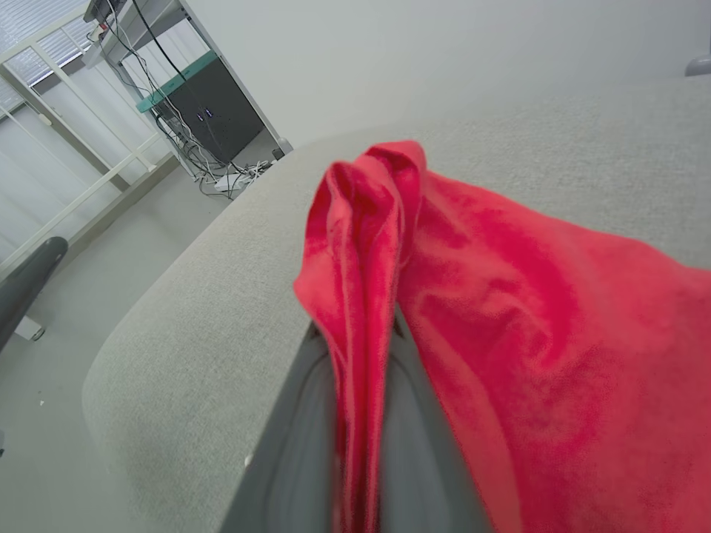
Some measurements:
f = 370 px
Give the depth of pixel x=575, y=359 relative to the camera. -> Looks like 149 millimeters.
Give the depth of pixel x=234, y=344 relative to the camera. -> Looks like 281 millimeters.
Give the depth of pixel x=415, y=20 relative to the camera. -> Looks like 634 millimeters.
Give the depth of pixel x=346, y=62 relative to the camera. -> Looks like 795 millimeters.
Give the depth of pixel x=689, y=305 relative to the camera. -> Looks like 145 millimeters.
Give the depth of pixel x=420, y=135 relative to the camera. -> Looks like 396 millimeters.
